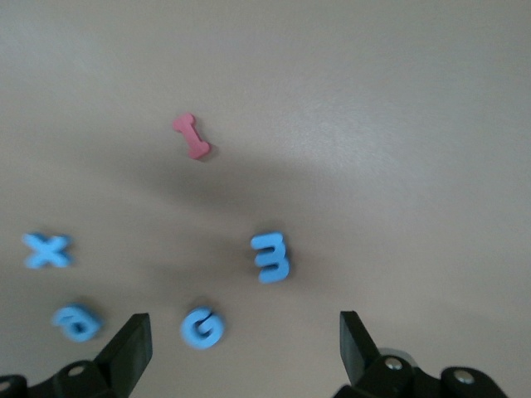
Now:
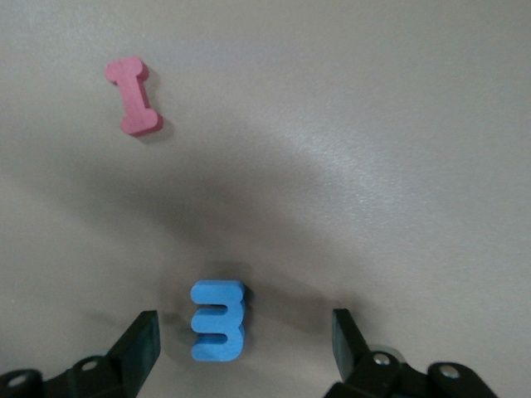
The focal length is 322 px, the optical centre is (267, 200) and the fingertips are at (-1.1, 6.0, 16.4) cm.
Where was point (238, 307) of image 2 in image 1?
[282, 245]
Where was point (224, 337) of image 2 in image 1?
[276, 266]
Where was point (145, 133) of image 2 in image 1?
[203, 156]
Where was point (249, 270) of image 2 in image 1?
[284, 225]
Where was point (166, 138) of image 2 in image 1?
[215, 155]
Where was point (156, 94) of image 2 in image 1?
[204, 131]
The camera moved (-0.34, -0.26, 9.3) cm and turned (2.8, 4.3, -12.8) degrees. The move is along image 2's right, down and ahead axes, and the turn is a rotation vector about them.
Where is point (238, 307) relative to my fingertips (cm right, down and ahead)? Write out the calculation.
Same point in image 1: (282, 245)
Lens distortion: small
With the camera's turn undone = (282, 245) rotated by (-2.8, -4.3, 12.8) degrees = (246, 261)
Shift in y = 261 − 307 = -46 px
Pixels from centre = 261 − 200 = 61 px
Depth = (focal length × move down − pixels from centre × move ahead) / shift = (322 × (-0.26) − 61 × 9.3) / (-46) = (-83.72 − 567.3) / (-46) = -651.02 / (-46) = 14.2 cm
Right of the camera = (x − centre x) × depth / focal length = (238 − 267) × 14.2 / 322 = -1.3 cm
Down from the camera = (y − centre y) × depth / focal length = (307 − 200) × 14.2 / 322 = 4.7 cm
From the fingertips = (right, down, depth) − fingertips = (-1.3, 4.7, 14.2) − (-1.1, 6.0, 16.4) = (-0.2, -1.3, -2.2) cm
Between the fingers? maybe
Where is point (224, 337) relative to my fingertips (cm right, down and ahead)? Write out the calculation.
Same point in image 1: (276, 266)
Lens distortion: small
With the camera's turn undone = (276, 266) rotated by (-2.8, -4.3, 12.8) degrees = (235, 280)
Shift in y = 280 − 337 = -57 px
Pixels from centre = 280 − 200 = 80 px
Depth = (focal length × move down − pixels from centre × move ahead) / shift = (322 × (-0.26) − 80 × 9.3) / (-57) = (-83.72 − 744) / (-57) = -827.72 / (-57) = 14.5 cm
Right of the camera = (x − centre x) × depth / focal length = (224 − 267) × 14.5 / 322 = -1.9 cm
Down from the camera = (y − centre y) × depth / focal length = (337 − 200) × 14.5 / 322 = 6.2 cm
From the fingertips = (right, down, depth) − fingertips = (-1.9, 6.2, 14.5) − (-1.1, 6.0, 16.4) = (-0.8, 0.2, -1.9) cm
Between the fingers? yes
